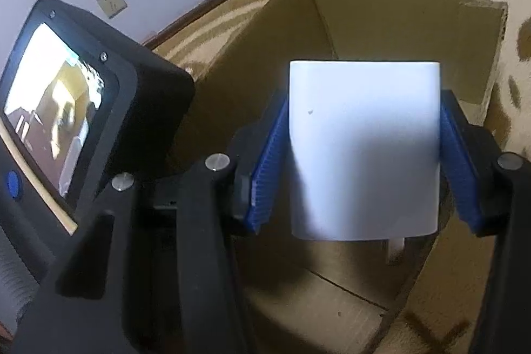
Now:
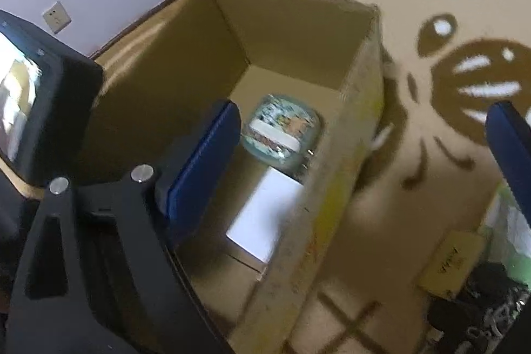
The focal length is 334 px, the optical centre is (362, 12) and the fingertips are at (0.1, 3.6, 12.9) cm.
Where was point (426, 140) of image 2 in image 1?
[528, 149]
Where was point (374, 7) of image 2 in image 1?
[503, 3]
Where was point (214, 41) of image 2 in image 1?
[304, 33]
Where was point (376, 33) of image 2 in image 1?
[504, 32]
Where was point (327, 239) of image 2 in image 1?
[426, 255]
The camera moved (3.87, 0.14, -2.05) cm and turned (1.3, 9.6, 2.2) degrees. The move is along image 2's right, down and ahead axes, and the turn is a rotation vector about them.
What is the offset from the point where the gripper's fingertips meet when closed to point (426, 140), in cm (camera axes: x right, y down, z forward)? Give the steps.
Match in image 1: (528, 149)
Lens distortion: too large to triangulate
Depth ≈ 24.3 cm
Right of the camera ≈ 5.0 cm
Down from the camera ≈ 9.9 cm
From the fingertips = (right, down, depth) - fingertips = (5.0, 9.9, 24.3) - (0.1, 3.6, 12.9) = (4.9, 6.3, 11.4) cm
Is that point where the fingertips would close? no
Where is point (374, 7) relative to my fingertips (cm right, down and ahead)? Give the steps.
Match in image 1: (503, 3)
Lens distortion: too large to triangulate
Depth ≈ 20.0 cm
Right of the camera = (x - centre x) * depth / focal length = (374 - 362) * 20.0 / 334 = 0.7 cm
Down from the camera = (y - centre y) * depth / focal length = (7 - 12) * 20.0 / 334 = -0.3 cm
From the fingertips = (right, down, depth) - fingertips = (0.7, -0.3, 20.0) - (0.1, 3.6, 12.9) = (0.6, -3.9, 7.1) cm
Is that point where the fingertips would close? no
